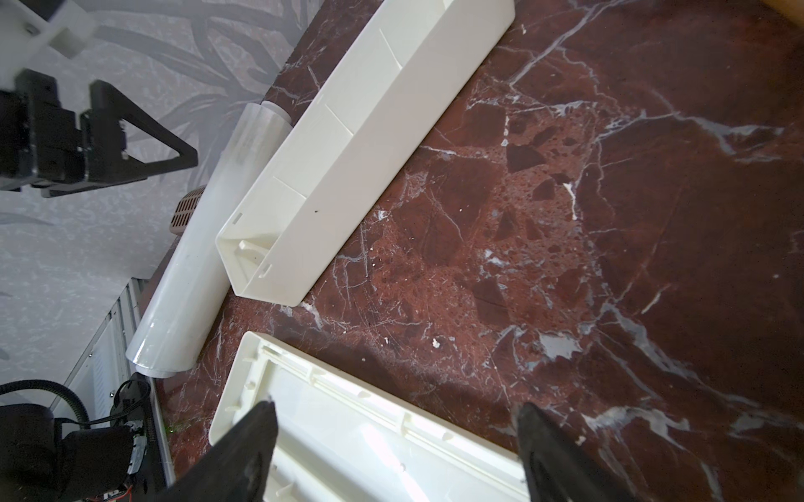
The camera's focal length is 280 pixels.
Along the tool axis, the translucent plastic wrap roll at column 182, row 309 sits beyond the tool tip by 18.9 cm.
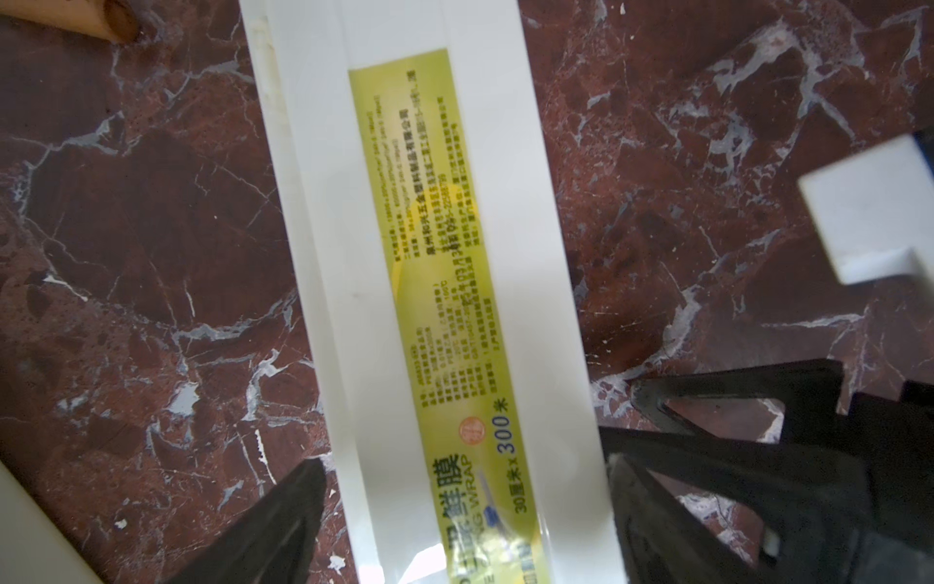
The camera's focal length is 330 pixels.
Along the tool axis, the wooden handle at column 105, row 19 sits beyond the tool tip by 14.7 cm.
